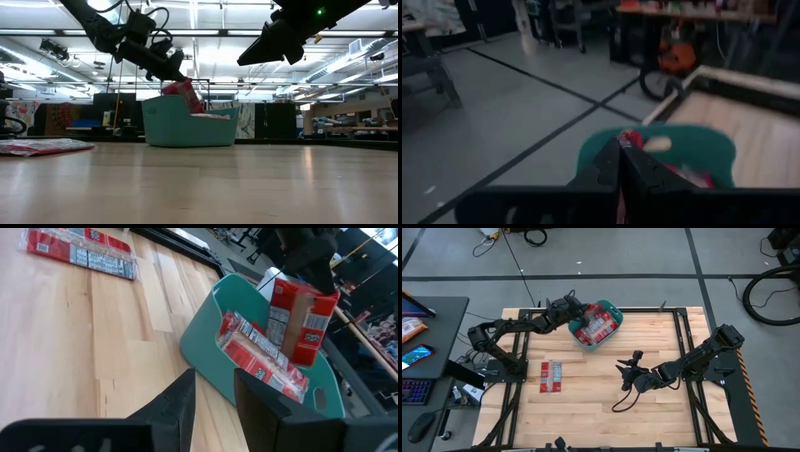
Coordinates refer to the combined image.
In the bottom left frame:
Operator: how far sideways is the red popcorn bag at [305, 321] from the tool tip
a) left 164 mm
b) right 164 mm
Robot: b) right 164 mm
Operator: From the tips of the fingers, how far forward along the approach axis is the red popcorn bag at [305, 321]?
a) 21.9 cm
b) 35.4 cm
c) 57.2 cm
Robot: a) 21.9 cm
